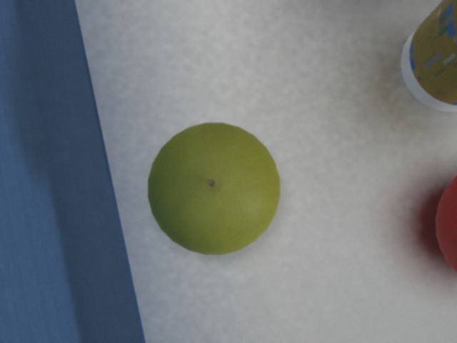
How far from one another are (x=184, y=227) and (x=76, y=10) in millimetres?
141

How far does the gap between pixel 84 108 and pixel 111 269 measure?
0.423ft

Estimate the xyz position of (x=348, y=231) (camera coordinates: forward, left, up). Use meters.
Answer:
(0.301, -0.062, -0.031)

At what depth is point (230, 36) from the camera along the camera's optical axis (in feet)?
1.020

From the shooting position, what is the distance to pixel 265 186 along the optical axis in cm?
25.5

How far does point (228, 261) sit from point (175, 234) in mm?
52

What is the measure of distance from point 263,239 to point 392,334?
0.080 metres

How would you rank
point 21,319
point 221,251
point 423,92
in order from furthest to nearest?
point 423,92 → point 221,251 → point 21,319

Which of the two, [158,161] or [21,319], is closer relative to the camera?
[21,319]

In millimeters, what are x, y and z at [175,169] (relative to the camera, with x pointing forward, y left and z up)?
(251, 23, 1)

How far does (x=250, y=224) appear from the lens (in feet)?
0.831

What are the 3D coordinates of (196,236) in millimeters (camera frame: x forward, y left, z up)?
(253, 14, -28)

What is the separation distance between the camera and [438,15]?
0.255 meters

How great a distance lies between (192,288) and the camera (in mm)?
298

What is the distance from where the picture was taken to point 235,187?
24.7 cm

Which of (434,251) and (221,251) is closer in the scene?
(221,251)

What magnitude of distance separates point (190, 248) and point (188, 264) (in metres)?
0.039

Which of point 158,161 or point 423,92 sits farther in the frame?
point 423,92

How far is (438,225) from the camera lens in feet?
0.886

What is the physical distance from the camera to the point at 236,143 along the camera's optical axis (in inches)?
10.01

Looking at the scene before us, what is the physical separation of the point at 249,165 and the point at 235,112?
0.063m

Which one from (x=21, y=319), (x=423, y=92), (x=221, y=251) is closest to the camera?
(x=21, y=319)

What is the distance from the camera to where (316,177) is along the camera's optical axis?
11.95 inches
